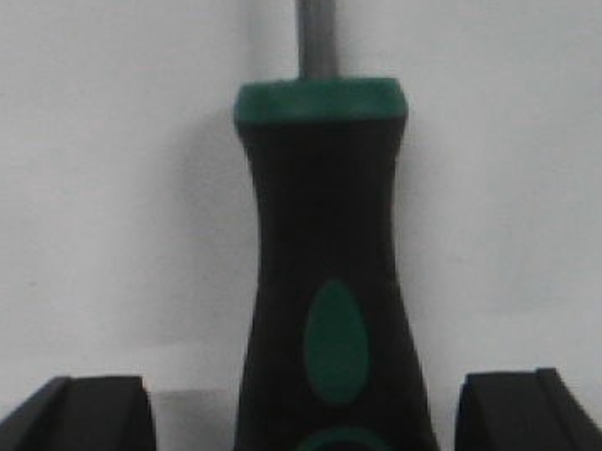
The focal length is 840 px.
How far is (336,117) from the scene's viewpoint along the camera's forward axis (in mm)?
112

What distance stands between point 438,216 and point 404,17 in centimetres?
3.4

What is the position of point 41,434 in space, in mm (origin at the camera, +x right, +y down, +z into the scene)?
(-30, 24, 99)

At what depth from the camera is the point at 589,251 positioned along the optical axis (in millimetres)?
143

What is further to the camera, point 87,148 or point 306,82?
point 87,148

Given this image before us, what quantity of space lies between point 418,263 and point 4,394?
75 mm

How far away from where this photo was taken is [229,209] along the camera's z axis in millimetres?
140

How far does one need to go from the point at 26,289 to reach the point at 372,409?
0.063 metres

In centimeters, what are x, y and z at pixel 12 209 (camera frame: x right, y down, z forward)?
(-4.7, -0.3, 13.9)

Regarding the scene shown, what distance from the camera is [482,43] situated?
0.137 meters

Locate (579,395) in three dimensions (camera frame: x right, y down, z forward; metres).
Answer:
(0.050, 0.031, 0.151)

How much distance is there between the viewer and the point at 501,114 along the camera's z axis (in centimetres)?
13.9

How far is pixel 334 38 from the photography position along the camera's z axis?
0.127m

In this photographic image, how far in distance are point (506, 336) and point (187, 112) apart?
6.7 centimetres

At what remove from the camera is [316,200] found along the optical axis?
0.115m

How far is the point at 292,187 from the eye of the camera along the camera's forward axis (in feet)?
0.376

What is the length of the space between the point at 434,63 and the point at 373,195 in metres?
0.034

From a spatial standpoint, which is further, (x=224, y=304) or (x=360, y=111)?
(x=224, y=304)

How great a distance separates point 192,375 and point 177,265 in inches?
0.78

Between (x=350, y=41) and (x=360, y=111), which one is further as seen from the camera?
(x=350, y=41)

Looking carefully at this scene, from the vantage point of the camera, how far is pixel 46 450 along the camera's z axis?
9.7 centimetres
